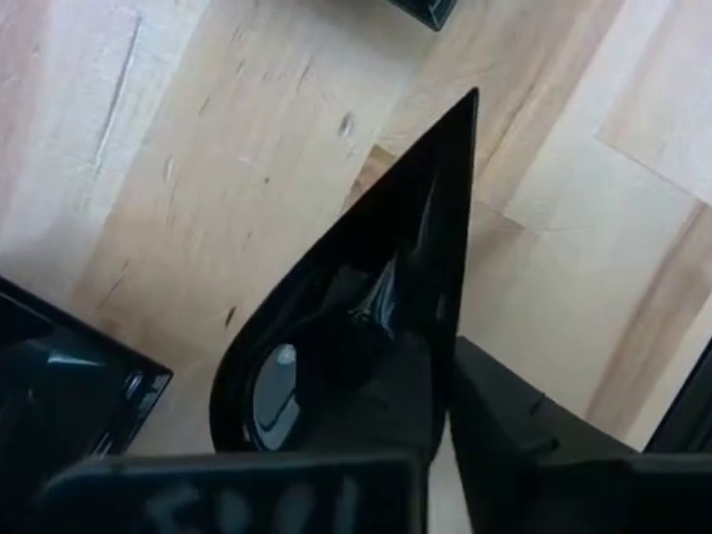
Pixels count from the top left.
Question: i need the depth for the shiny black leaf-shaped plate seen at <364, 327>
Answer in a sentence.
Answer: In this image, the depth of the shiny black leaf-shaped plate seen at <364, 327> is roughly 10.1 centimetres.

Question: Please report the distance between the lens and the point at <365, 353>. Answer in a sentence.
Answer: The camera sees the point at <365, 353> at a depth of 10.1 centimetres.

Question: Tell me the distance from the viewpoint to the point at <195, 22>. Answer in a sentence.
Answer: The point at <195, 22> is at a depth of 10.0 centimetres.

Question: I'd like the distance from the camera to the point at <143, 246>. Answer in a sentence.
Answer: In this image, the depth of the point at <143, 246> is roughly 10.8 centimetres.

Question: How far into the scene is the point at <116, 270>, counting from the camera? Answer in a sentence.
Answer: From the lens, the point at <116, 270> is about 10.8 centimetres away.

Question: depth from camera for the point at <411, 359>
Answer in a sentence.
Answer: Measured from the camera, the point at <411, 359> is 9.1 centimetres away.

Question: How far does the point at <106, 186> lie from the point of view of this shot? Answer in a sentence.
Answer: In camera coordinates, the point at <106, 186> has a depth of 10.5 centimetres.

